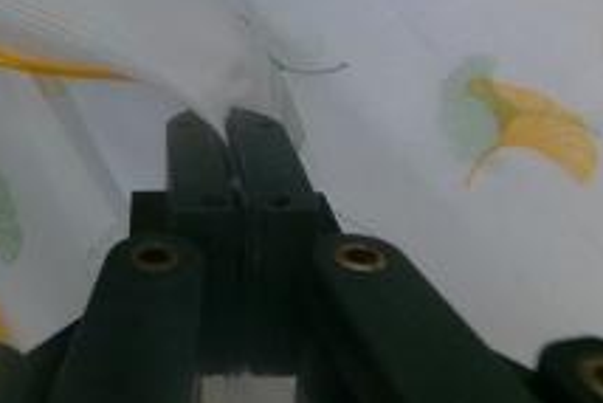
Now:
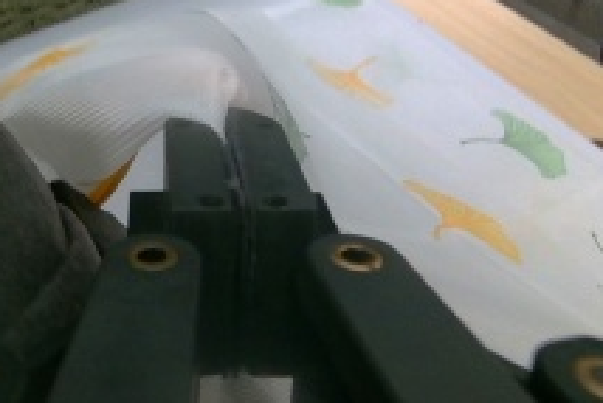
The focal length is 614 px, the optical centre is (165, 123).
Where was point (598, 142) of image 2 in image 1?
out of view
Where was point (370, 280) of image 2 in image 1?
on the gripper
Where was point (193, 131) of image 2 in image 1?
on the gripper
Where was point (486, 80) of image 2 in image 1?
out of view
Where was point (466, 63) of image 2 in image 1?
out of view
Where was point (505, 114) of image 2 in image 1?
out of view
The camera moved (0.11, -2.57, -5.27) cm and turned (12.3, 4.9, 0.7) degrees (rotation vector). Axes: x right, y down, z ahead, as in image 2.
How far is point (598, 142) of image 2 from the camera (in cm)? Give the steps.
Match in image 1: out of view, so can't triangulate
Depth: about 36.7 cm
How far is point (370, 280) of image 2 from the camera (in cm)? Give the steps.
Match in image 1: it moves with the camera, so can't triangulate
Depth: about 6.7 cm
